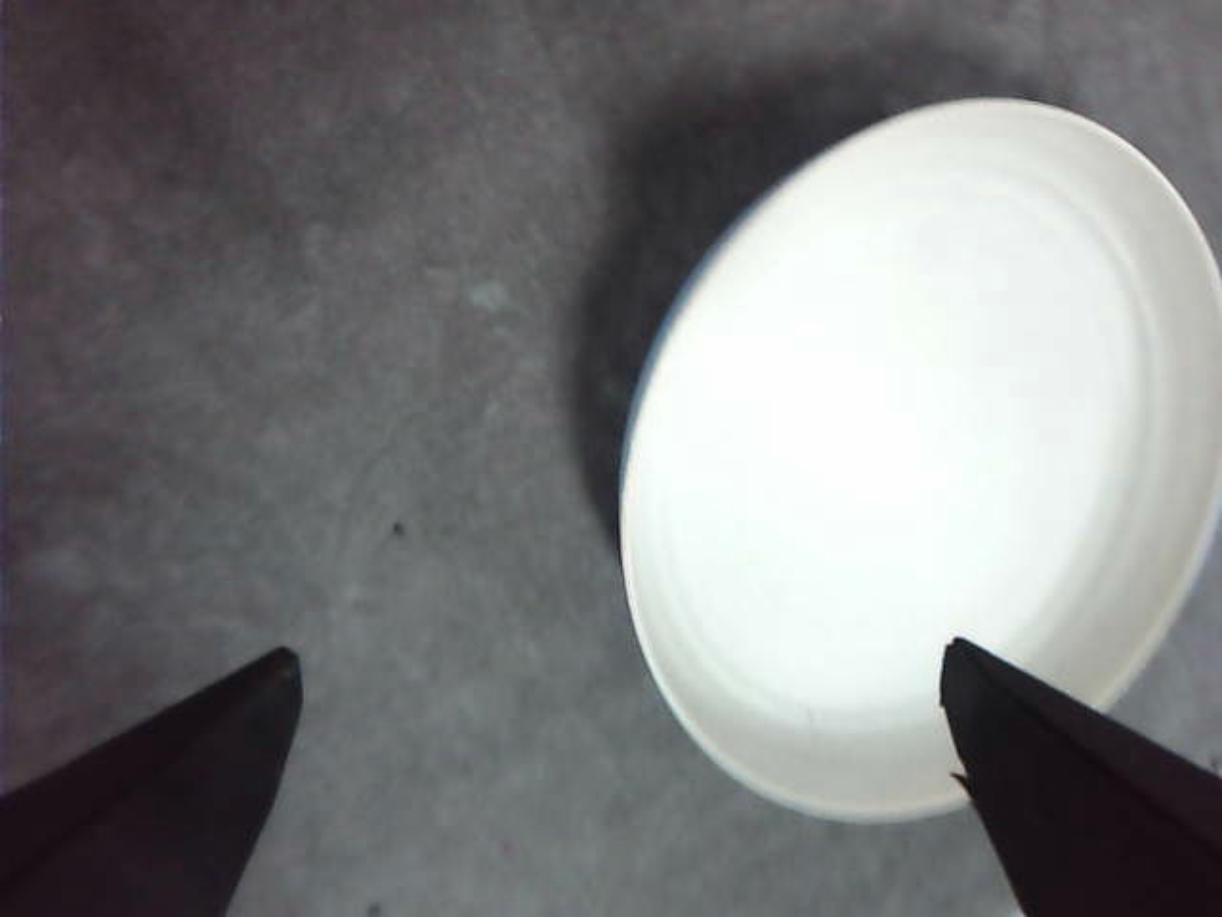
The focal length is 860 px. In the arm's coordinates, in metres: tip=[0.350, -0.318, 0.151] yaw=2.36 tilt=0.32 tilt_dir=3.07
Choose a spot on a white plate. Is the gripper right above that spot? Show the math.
White plate: at (917, 461)
Going straight down, the gripper lands at: (520, 497)
Error right in the picture ≈ 0.122 m
Error up in the picture ≈ 0.007 m
Picture right, in the arm's axes = (cos(yaw), sin(yaw)) = (cos(2.36), sin(2.36)) = (-0.710, 0.704)
Picture up, in the arm's axes = (-sin(yaw), cos(yaw)) = (-0.704, -0.710)
Move = error right × picture right + error up × picture up = 0.122 × (-0.710, 0.704) + 0.007 × (-0.704, -0.710) = (-0.092, 0.081) m
Target = tip + move = (0.350, -0.318) + (-0.092, 0.081) = (0.258, -0.237) m
Length of the move = √((-0.092)² + 0.081²) = 0.123 m
Lined up (within 0.02 m)? 0.123 ≥ 0.02, so no
